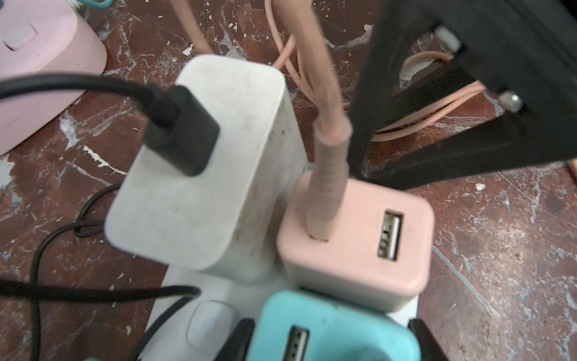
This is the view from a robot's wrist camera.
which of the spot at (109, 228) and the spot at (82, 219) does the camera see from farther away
That would be the spot at (82, 219).
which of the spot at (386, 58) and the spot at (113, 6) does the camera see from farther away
That would be the spot at (113, 6).
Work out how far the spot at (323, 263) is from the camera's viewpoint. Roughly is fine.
The depth is 82 millimeters.
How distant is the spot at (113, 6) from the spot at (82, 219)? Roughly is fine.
About 141 millimeters.
